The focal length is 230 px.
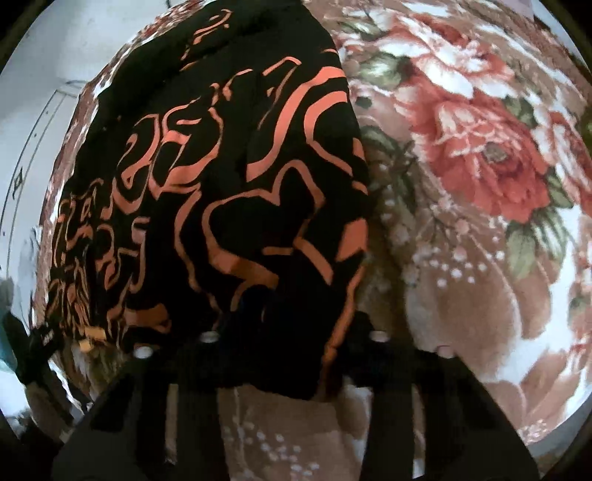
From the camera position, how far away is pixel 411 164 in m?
0.129

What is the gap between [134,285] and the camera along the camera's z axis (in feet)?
0.410

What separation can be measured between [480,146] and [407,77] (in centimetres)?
8.5

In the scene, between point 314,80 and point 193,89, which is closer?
point 314,80

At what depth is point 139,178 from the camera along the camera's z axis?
0.186m

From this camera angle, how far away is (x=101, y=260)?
174 mm

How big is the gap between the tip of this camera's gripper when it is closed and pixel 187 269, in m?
0.071

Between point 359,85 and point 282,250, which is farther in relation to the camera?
point 359,85

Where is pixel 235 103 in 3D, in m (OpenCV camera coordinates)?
(-0.053, -0.120, 0.169)

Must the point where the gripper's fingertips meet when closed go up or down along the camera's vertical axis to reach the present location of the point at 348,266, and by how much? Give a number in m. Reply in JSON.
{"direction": "up", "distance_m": 0.025}

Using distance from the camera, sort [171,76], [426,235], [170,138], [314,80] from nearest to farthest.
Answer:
[426,235] < [314,80] < [170,138] < [171,76]

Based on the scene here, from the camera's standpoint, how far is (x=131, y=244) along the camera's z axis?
0.551 feet

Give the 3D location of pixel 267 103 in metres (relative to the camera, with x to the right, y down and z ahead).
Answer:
(-0.023, -0.110, 0.159)

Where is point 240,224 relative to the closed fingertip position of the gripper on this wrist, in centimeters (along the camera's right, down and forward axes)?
(-3.3, -4.5, 0.0)

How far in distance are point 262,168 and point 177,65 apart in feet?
1.034

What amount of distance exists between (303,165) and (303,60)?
5.07 inches

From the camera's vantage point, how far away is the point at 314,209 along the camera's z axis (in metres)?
0.113

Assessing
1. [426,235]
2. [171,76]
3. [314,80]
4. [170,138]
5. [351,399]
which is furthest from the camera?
[171,76]

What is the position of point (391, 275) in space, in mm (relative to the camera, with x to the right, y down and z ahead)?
(53, 20, 118)

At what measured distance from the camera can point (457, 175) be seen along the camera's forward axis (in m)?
0.117

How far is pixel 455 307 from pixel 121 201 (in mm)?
299

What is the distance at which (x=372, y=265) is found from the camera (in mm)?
122

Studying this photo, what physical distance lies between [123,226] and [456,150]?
0.952ft

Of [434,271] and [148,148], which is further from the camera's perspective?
[148,148]

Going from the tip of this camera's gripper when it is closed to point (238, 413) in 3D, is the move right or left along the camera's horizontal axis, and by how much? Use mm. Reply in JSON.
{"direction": "left", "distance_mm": 36}

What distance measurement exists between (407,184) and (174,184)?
0.527 feet

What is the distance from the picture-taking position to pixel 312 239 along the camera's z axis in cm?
9.8
